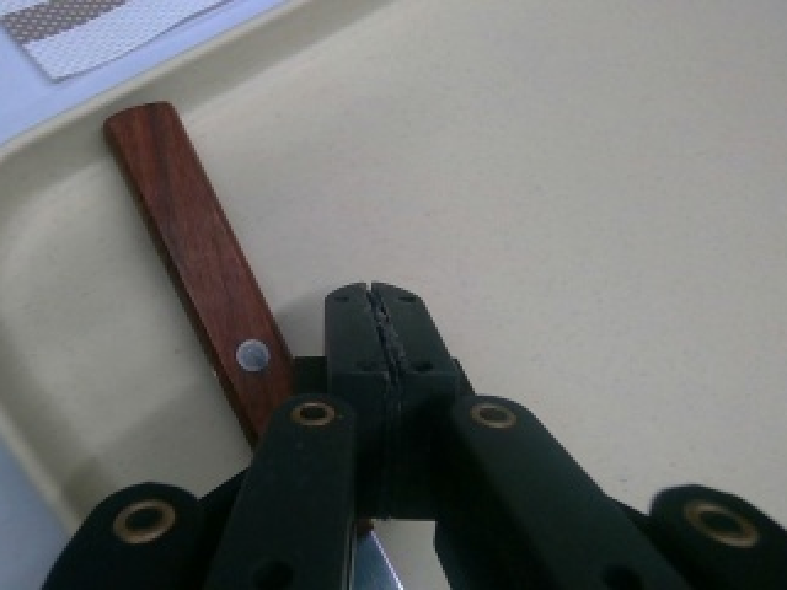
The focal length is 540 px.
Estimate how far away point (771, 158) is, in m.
0.159
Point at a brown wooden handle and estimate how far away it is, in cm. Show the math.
Pixel: (183, 215)
Edges: (176, 283), (243, 252)
Span in the image = √((243 − 176)² + (283 − 252)²) = 74 px
Actual span ≈ 1.5 cm
Depth = focal length × actual span ÷ span in the image = 540 × 1.5 ÷ 74 = 10.9 cm
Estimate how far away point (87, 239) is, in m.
0.115
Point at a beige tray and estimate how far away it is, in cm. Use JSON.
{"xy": [559, 165], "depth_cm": 14.4}
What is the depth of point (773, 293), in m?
0.140
